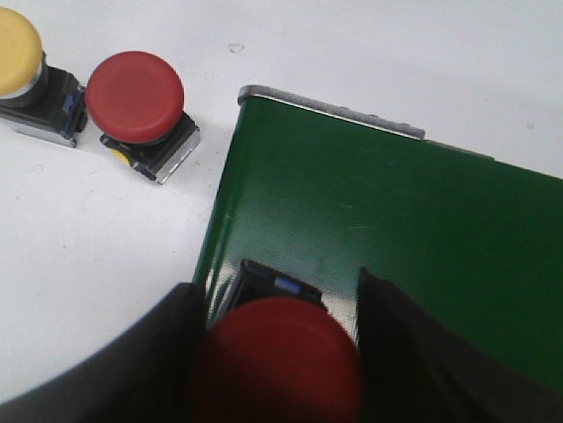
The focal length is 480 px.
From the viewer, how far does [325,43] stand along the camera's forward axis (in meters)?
0.29

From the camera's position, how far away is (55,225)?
25.6cm

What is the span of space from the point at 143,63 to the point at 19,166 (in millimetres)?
109

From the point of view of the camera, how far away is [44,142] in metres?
0.26

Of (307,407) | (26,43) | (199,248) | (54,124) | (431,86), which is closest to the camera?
(307,407)

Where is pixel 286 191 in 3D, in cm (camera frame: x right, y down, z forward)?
(0.2, -0.8, 20.0)

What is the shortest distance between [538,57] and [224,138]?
0.20m

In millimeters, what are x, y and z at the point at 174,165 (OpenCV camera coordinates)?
(-57, -24, 258)

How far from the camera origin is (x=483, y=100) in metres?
0.29

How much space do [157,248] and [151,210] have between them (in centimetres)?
2.1

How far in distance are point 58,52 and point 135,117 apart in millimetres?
115

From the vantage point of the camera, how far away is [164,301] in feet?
0.35

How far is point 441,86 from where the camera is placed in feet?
0.95

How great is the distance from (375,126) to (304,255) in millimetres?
63

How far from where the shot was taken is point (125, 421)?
0.07m

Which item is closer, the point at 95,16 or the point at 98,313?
the point at 98,313

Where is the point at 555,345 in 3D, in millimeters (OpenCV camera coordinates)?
(112, 54, 201)

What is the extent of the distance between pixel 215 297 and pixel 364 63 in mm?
174

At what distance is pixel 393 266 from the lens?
0.655 feet

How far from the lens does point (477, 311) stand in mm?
200

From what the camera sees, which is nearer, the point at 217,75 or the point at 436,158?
the point at 436,158

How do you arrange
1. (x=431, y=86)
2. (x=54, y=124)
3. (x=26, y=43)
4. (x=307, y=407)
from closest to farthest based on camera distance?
(x=307, y=407) < (x=26, y=43) < (x=54, y=124) < (x=431, y=86)

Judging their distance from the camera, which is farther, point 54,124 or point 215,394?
point 54,124
